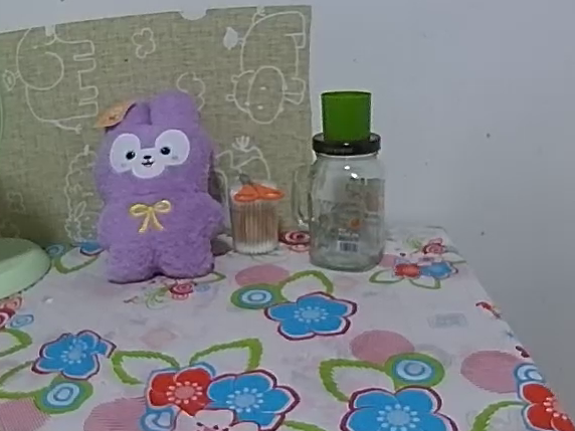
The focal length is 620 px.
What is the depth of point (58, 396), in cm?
45.7
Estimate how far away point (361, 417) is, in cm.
43.1
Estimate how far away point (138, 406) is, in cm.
44.5
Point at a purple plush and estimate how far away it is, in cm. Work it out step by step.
Pixel: (152, 170)
Endpoints: (98, 190), (208, 182)
Size in the image = √((208 - 98)² + (190 - 182)²) = 110 px
Real size ≈ 12.3 cm
Depth = focal length × real size / size in the image = 620 × 12.3 / 110 = 69.3 cm
